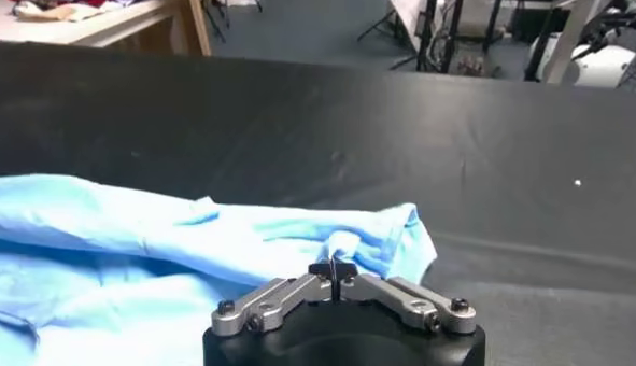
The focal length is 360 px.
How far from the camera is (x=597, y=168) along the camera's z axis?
0.365 meters

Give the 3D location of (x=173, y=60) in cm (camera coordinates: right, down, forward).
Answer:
(-25.7, -21.7, 62.9)

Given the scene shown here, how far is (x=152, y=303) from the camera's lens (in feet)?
0.820

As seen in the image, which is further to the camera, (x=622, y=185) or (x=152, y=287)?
(x=622, y=185)

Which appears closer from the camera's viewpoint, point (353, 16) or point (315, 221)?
point (315, 221)

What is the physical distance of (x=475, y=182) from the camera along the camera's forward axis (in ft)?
1.146

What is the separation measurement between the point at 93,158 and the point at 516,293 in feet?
1.389

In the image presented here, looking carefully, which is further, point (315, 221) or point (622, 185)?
point (622, 185)

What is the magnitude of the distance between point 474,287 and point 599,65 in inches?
103.24

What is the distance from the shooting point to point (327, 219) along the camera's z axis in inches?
10.69

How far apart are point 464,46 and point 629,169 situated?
294.7 cm

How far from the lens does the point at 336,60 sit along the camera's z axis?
2.768 m

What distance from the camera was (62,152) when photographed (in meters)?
0.397

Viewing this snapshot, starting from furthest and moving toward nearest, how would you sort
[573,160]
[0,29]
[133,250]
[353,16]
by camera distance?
1. [353,16]
2. [0,29]
3. [573,160]
4. [133,250]

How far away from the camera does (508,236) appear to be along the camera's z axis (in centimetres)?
29.4

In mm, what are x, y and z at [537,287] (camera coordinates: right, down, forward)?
(157, 75, 254)

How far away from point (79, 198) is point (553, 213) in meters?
0.392

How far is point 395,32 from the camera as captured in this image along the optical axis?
323.8 cm

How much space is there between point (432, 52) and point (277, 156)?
1.983m

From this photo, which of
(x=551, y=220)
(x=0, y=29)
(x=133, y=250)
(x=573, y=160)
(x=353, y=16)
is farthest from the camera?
(x=353, y=16)

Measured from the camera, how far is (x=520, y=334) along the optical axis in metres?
0.227

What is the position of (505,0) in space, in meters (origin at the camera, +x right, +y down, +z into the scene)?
(1.841, -1.794, 3.485)

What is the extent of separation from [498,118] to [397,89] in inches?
5.62
